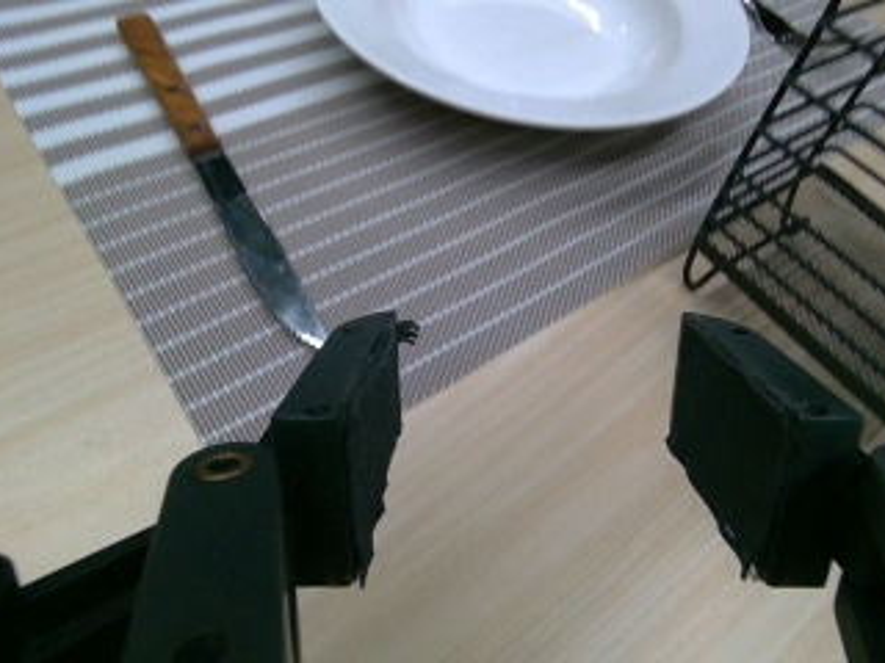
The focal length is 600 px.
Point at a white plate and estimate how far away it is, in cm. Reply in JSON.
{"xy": [535, 62], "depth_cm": 29.7}
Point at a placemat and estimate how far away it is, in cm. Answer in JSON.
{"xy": [457, 219], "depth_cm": 24.4}
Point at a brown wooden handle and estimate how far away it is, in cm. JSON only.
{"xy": [145, 42], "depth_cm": 26.6}
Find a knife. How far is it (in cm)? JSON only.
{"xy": [275, 280], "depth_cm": 21.2}
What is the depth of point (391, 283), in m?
0.224
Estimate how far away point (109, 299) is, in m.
0.206
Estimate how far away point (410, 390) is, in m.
0.201
